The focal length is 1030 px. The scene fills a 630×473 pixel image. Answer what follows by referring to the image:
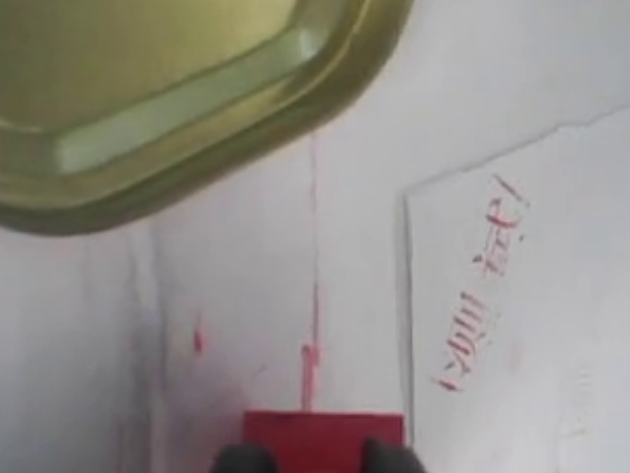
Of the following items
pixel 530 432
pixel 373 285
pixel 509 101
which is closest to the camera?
pixel 373 285

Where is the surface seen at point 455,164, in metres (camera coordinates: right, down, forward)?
(0.025, -0.013, 0.181)

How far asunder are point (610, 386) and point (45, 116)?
17.8 cm

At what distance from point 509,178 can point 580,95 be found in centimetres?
3.1

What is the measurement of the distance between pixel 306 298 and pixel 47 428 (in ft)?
0.154

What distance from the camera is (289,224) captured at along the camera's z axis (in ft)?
0.487

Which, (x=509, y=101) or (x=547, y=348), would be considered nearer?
(x=509, y=101)

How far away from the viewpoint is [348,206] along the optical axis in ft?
0.521

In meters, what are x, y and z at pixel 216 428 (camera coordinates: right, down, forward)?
(-0.014, 0.027, 0.142)

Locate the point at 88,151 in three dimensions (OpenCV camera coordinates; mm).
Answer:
(-25, -9, 115)

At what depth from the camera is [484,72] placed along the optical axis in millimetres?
184

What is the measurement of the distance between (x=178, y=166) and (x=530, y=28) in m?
0.097

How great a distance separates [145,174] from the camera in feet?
0.388

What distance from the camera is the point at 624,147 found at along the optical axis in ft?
0.775

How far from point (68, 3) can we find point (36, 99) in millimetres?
11

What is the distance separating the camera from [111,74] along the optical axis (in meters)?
0.118

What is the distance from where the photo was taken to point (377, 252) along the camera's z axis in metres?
0.166

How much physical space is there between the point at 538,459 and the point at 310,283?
9.5cm

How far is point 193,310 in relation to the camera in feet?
0.446

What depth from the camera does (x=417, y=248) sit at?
175 millimetres

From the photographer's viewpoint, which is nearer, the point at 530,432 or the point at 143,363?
the point at 143,363

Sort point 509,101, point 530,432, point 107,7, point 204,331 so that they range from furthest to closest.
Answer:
point 530,432 > point 509,101 > point 204,331 > point 107,7

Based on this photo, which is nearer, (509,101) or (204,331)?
(204,331)
